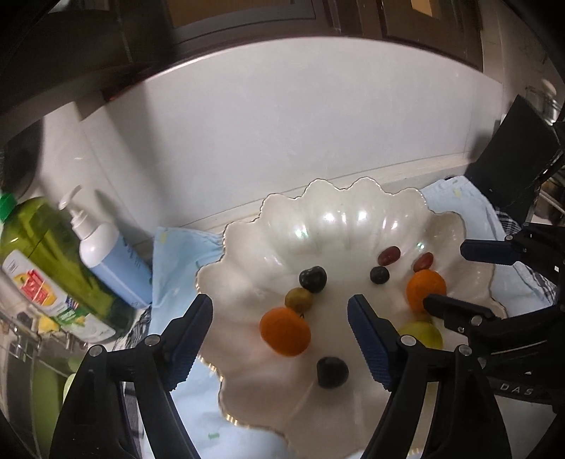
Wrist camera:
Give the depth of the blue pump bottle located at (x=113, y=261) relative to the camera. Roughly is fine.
19cm

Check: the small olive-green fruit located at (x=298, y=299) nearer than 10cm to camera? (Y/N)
N

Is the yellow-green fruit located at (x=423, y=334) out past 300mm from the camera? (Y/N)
N

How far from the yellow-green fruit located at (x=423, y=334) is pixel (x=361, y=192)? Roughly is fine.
18cm

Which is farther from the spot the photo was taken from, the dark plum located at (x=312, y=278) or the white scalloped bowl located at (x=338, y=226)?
The white scalloped bowl

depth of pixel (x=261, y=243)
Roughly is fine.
24cm

